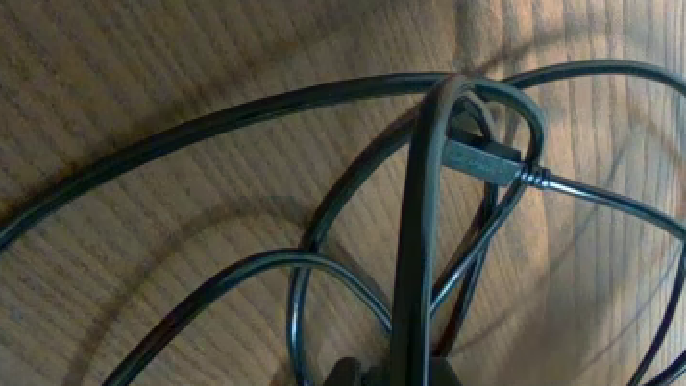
distance between the point at x=358, y=164 and the point at x=350, y=327 (millimetres): 58
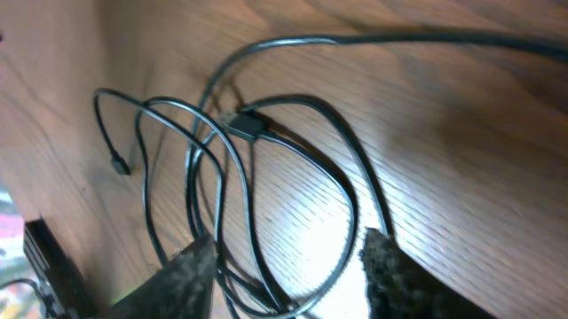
distance between the point at x=475, y=242 and the point at x=136, y=195 (millimetres): 271
